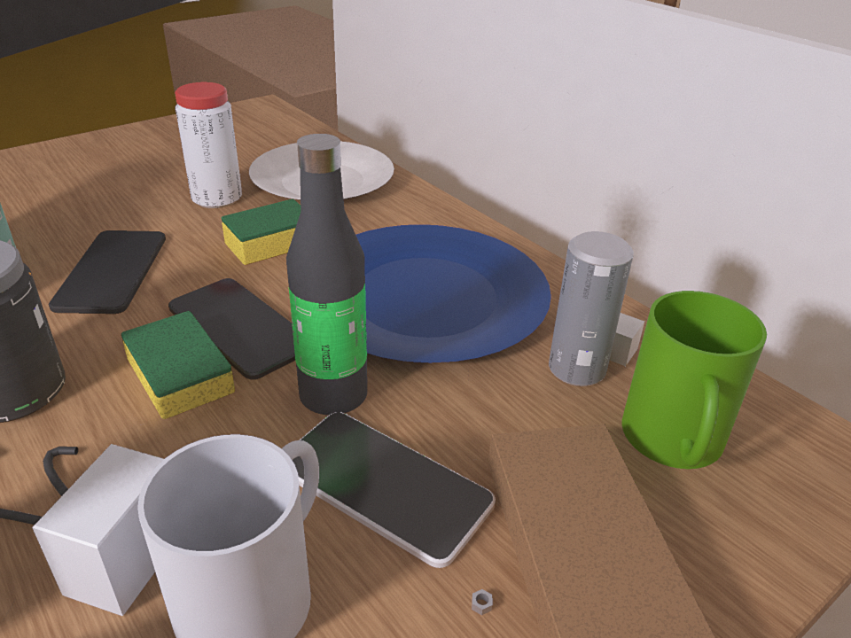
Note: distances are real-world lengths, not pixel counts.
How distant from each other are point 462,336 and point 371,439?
16.3 centimetres

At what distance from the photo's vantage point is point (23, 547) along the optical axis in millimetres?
499

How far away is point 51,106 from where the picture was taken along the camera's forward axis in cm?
318.0

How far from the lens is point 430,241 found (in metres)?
0.838

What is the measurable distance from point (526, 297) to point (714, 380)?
0.265m

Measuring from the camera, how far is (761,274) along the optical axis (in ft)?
2.614

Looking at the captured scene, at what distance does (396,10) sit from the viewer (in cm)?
113.5

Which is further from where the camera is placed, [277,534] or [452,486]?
[452,486]

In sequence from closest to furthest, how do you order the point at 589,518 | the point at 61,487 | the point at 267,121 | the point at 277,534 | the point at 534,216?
the point at 277,534 < the point at 589,518 < the point at 61,487 < the point at 534,216 < the point at 267,121

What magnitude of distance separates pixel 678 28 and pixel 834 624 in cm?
72.7

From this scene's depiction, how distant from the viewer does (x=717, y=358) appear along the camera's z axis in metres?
0.511

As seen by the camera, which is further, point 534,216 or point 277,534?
point 534,216

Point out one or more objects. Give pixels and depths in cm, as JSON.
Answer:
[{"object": "phone", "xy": [395, 489], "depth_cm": 54.0}, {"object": "bottle", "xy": [326, 286], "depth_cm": 53.9}]

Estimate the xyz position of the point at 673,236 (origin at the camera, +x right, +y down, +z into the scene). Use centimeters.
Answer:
(29.8, -10.0, 87.2)

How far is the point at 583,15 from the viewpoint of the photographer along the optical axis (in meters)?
0.863

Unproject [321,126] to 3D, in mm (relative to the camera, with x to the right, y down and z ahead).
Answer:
(-165, -306, 1149)

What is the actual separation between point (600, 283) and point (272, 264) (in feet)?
1.262

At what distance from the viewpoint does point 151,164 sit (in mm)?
1013
